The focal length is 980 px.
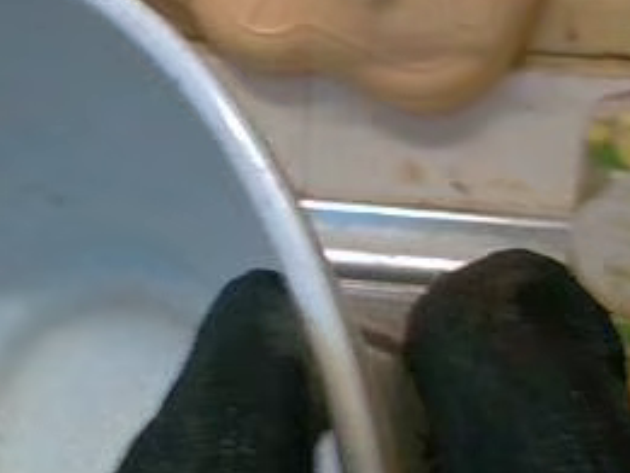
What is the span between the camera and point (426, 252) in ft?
1.727

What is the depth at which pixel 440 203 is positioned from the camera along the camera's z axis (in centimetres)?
55.2

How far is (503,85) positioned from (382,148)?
7.5 centimetres

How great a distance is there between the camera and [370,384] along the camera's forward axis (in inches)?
3.38

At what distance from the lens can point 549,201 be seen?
21.12 inches

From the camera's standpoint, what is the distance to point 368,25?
508mm

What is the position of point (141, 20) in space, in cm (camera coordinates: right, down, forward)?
(-1.9, -2.3, 10.3)

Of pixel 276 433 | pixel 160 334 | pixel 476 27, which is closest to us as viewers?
pixel 276 433

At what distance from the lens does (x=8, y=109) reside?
153 millimetres

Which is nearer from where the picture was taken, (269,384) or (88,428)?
(269,384)

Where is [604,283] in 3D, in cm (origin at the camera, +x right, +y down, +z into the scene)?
(12.2, 2.0, 41.6)

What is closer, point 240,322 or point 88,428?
point 240,322

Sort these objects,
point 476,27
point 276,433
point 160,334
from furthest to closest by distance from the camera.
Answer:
point 476,27 > point 160,334 > point 276,433

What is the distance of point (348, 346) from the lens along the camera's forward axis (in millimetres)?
86

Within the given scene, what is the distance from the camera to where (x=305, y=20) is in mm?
517

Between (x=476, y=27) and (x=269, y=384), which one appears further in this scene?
(x=476, y=27)

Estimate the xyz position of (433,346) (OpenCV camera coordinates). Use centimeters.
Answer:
(1.0, 0.9, 8.2)

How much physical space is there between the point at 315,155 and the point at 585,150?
18.5 cm

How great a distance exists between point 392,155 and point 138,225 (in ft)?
1.328

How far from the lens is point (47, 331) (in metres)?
0.174

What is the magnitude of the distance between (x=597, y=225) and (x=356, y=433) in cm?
35.2

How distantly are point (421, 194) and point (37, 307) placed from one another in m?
0.396

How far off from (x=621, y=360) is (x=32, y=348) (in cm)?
12.2
